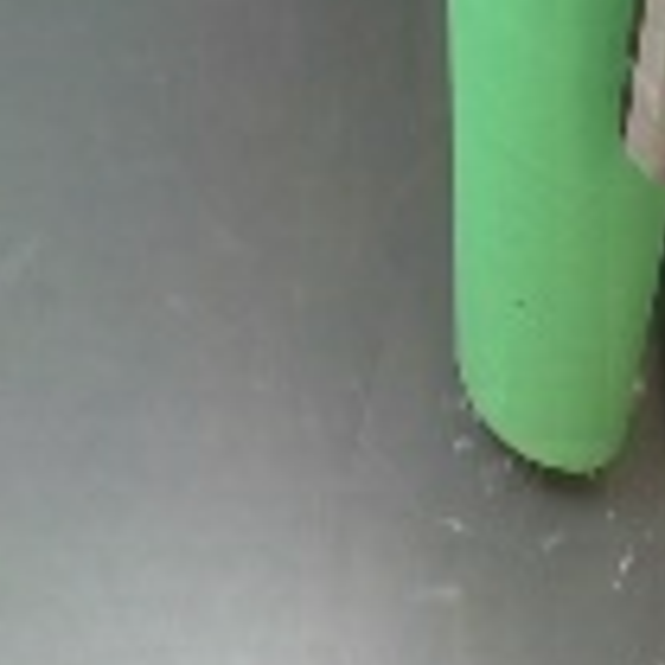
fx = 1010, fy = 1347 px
(1) Range to the spot at pixel (578, 131)? [cm] Roughly is fine. Reply in plain English.
Solution: By my estimate, the spot at pixel (578, 131) is 17 centimetres from the camera.
(2) Would you say the spot at pixel (476, 521) sits under 50 centimetres away from the camera? Write 1 for yes and 0 for no.
Solution: 1
(3) From this vantage point, how far off is the spot at pixel (252, 220)? [cm] Roughly is fine. Reply in plain English.
Solution: The spot at pixel (252, 220) sits 28 centimetres from the camera.
